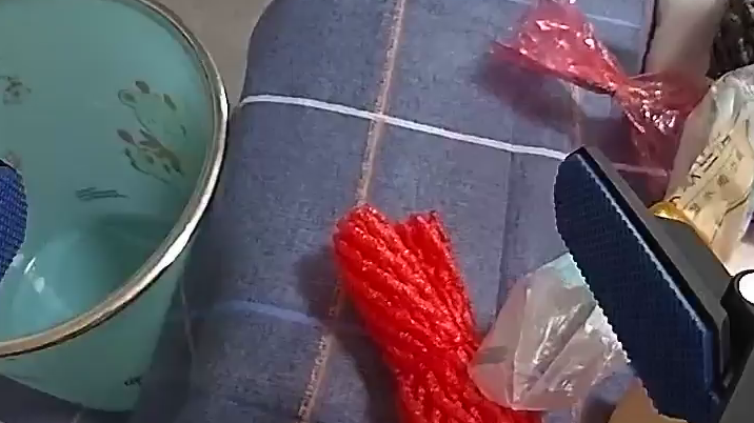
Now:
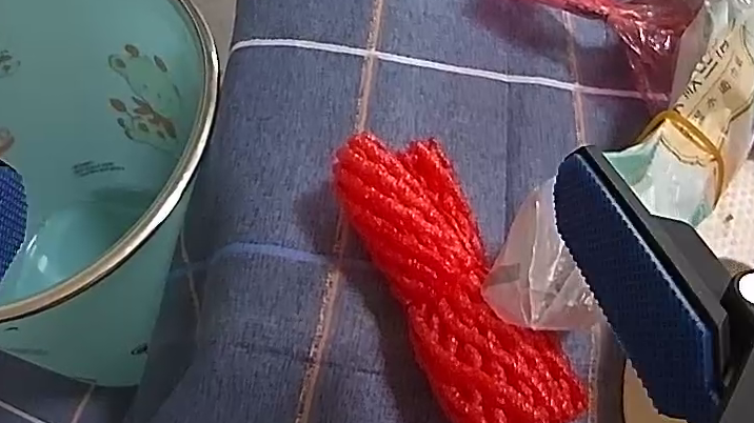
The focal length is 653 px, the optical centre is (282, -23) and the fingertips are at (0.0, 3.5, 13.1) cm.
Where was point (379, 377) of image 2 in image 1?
out of view
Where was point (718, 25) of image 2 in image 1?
[723, 115]
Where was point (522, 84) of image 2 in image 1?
[526, 155]
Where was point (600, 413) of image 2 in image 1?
out of view
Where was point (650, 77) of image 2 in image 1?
[652, 154]
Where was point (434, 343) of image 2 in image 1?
[418, 414]
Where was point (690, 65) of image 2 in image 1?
[691, 154]
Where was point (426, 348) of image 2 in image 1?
[411, 417]
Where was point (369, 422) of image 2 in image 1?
out of view
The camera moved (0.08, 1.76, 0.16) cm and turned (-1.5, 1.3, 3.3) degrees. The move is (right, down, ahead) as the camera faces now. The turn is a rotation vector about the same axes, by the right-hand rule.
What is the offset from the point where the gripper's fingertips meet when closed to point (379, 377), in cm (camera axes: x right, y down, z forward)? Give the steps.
Match in image 1: out of view, so can't triangulate
Depth ~ 16.7 cm
Right of the camera ~ 2.9 cm
Down from the camera ~ 11.9 cm
Offset = (right, down, depth) - fingertips = (2.9, 11.9, 16.7) - (0.0, 3.5, 13.1) = (2.9, 8.4, 3.6) cm
Between the fingers? no
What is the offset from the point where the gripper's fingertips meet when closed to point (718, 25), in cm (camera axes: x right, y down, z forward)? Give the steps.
Match in image 1: (723, 115)
Lens distortion: too large to triangulate
Depth ~ 18.8 cm
Right of the camera ~ 15.0 cm
Down from the camera ~ 1.7 cm
Offset = (right, down, depth) - fingertips = (15.0, 1.7, 18.8) - (0.0, 3.5, 13.1) = (15.0, -1.8, 5.7) cm
Between the fingers? no
